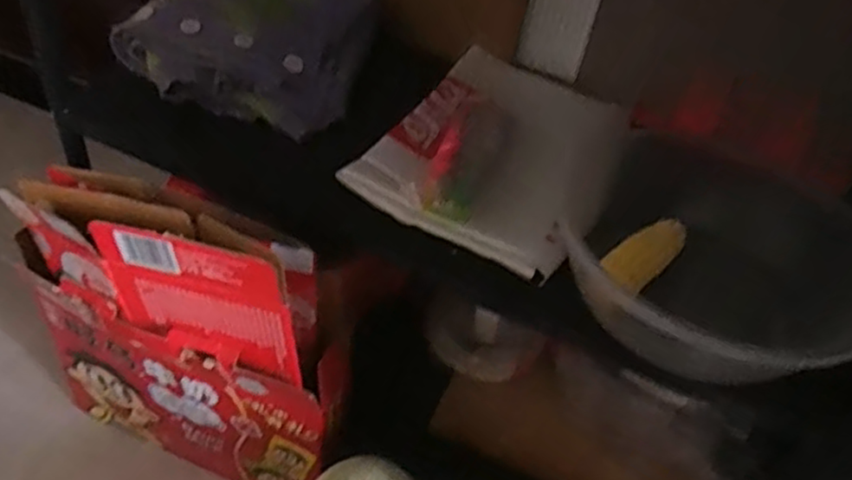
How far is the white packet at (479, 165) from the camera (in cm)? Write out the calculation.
Endpoints: (389, 130), (594, 222)
Actual size ≈ 25.8 cm
Size in the image = √((594 − 389)² + (222 − 130)²) = 225 px
Focal length ≈ 700 px
Distance = focal length × actual size / size in the image = 700 × 25.8 / 225 = 80.3 cm
